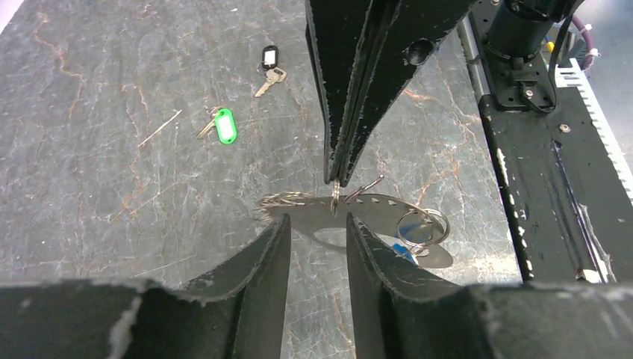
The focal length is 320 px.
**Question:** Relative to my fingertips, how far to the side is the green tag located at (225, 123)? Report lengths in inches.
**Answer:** Approximately 4.4 inches left.

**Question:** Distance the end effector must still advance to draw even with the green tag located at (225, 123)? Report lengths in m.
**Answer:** Roughly 0.219 metres ahead of the tips.

